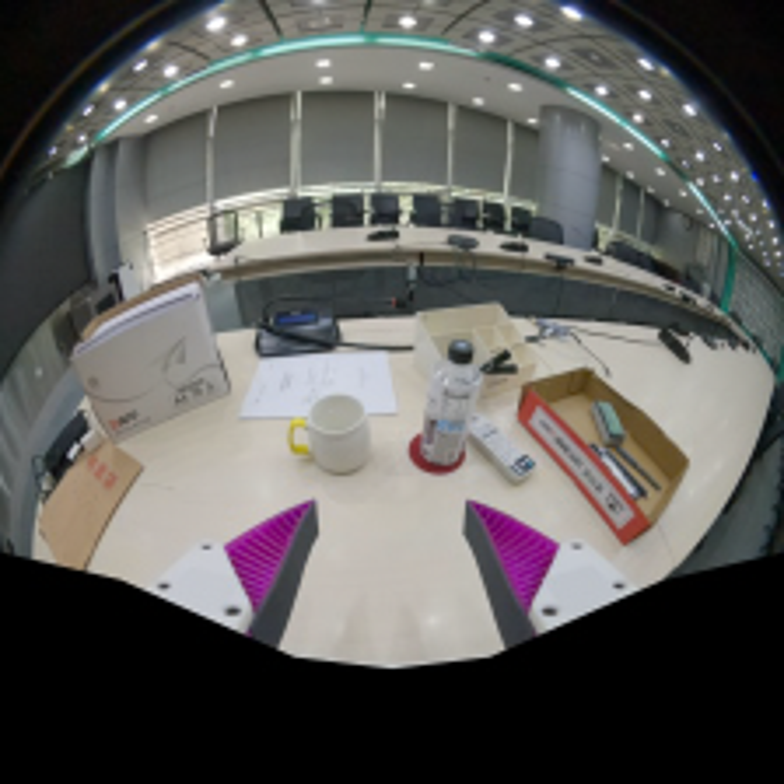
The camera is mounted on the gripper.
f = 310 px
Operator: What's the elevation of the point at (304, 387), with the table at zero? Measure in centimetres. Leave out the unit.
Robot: 0
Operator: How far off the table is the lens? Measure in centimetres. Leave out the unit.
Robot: 37
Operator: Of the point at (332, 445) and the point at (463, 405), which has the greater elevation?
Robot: point at (463, 405)
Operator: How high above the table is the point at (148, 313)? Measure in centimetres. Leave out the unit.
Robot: 22
